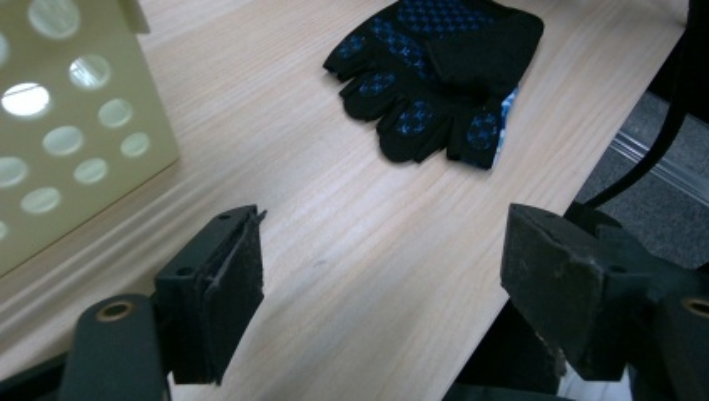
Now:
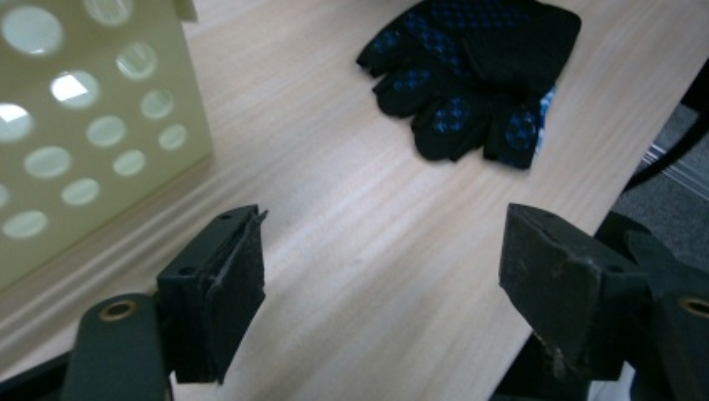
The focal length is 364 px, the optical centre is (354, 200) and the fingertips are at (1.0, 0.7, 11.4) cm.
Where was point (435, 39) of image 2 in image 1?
[401, 43]
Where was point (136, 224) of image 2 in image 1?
[103, 231]
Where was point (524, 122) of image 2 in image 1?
[485, 124]
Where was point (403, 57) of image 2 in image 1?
[369, 62]
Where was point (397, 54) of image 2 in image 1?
[362, 58]
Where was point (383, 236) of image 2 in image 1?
[347, 237]
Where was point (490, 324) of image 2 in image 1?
[450, 320]
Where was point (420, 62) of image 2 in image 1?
[385, 66]
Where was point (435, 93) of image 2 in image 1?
[400, 96]
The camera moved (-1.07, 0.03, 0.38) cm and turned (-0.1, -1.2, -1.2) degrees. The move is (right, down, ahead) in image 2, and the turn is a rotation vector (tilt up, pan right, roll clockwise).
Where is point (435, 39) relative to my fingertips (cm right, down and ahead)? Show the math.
Match in image 1: (401, 43)
Lens distortion: small
With the camera's turn undone = (401, 43) rotated by (0.1, 1.2, 1.2) degrees = (412, 43)
Parallax in x = 412 - 435 = -23 px
Pixels from centre = 412 - 354 = 58 px
Depth = (focal length * move right - pixels from centre * move ahead) / parallax = (364 * (-1.07) - 58 * 0.38) / (-23) = (-389.48 - 22.04) / (-23) = -411.52 / (-23) = 17.9 cm
Right of the camera = (x - centre x) * depth / focal length = (435 - 354) * 17.9 / 364 = 4.0 cm
Down from the camera = (y - centre y) * depth / focal length = (39 - 200) * 17.9 / 364 = -7.9 cm
Offset = (right, down, depth) - fingertips = (4.0, -7.9, 17.9) - (1.0, 0.7, 11.4) = (3.0, -8.6, 6.5) cm
Between the fingers? no
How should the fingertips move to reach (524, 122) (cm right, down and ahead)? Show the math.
Match in image 1: (485, 124)
Lens distortion: small
With the camera's turn undone = (485, 124) rotated by (0.1, 1.2, 1.2) degrees = (495, 126)
Parallax in x = 495 - 524 = -29 px
Pixels from centre = 495 - 354 = 141 px
Depth = (focal length * move right - pixels from centre * move ahead) / parallax = (364 * (-1.07) - 141 * 0.38) / (-29) = (-389.48 - 53.58) / (-29) = -443.06 / (-29) = 15.3 cm
Right of the camera = (x - centre x) * depth / focal length = (524 - 354) * 15.3 / 364 = 7.1 cm
Down from the camera = (y - centre y) * depth / focal length = (122 - 200) * 15.3 / 364 = -3.3 cm
Offset = (right, down, depth) - fingertips = (7.1, -3.3, 15.3) - (1.0, 0.7, 11.4) = (6.1, -4.0, 3.9) cm
Between the fingers? no
